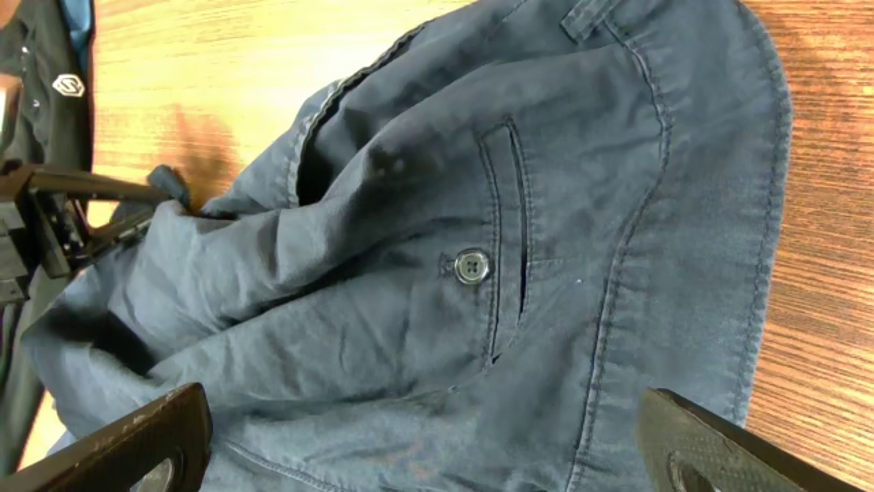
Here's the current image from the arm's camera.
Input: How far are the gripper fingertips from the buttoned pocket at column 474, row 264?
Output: 0.112 m from the fingertips.
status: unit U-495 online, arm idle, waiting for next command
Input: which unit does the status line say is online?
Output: The status line says unit U-495 is online.
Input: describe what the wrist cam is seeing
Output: A dark blue-grey garment lies rumpled on a wood-grain surface, with gripper fingers at the bottom corners and part of another black gripper at the left.
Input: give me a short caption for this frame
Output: Crumpled dark clothing on a wooden tabletop beside robot grippers.
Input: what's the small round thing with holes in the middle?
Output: A button
